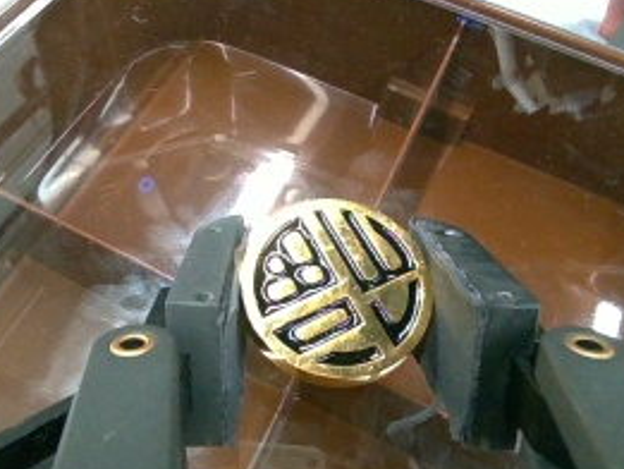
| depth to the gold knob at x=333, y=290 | 89 mm |
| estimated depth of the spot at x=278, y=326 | 86 mm |
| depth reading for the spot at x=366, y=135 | 226 mm |
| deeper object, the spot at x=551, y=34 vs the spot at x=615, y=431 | the spot at x=551, y=34 |
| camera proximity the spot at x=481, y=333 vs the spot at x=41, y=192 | the spot at x=481, y=333 |
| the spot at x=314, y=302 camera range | 88 mm |
